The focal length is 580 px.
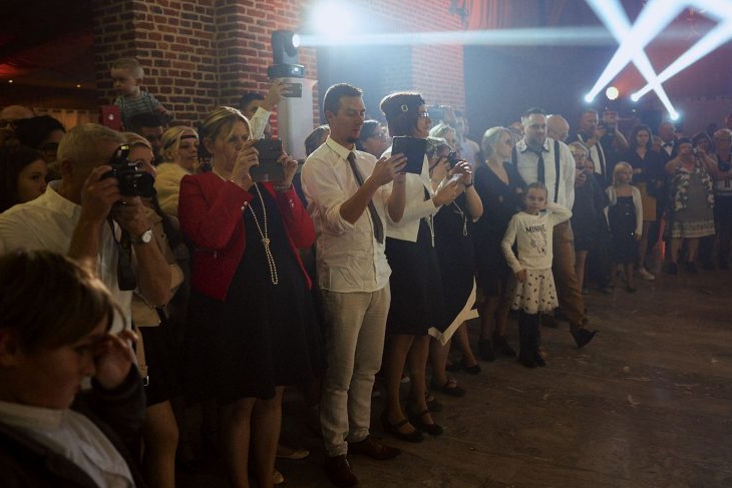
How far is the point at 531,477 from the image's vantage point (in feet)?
8.93

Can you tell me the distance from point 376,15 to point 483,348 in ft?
14.3

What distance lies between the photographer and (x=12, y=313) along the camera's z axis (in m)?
0.94

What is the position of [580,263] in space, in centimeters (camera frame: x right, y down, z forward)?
(208, 18, 564)

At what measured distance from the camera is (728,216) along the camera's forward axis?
6.93m

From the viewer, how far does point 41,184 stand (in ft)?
8.04

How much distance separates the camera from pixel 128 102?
13.0 ft

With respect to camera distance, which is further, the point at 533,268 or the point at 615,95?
the point at 615,95

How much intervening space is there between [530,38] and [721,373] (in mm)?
9480

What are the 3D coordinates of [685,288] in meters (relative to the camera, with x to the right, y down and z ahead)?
(3.32, 0.46, 6.01)

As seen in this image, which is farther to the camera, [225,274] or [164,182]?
[164,182]

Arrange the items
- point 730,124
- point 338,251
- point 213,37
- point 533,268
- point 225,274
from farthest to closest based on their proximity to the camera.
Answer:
point 730,124 → point 213,37 → point 533,268 → point 338,251 → point 225,274

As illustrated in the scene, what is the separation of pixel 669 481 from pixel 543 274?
1713 millimetres

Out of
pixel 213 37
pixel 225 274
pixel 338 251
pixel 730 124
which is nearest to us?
pixel 225 274

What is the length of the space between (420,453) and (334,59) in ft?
18.7

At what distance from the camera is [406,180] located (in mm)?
2976

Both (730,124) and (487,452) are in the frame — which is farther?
(730,124)

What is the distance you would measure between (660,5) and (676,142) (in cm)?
639

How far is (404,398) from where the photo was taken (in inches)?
145

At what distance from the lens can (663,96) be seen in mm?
12499

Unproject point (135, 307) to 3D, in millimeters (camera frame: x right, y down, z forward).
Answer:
(-822, 224, 2126)

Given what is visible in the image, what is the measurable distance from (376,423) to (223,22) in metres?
3.57

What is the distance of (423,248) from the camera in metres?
3.16
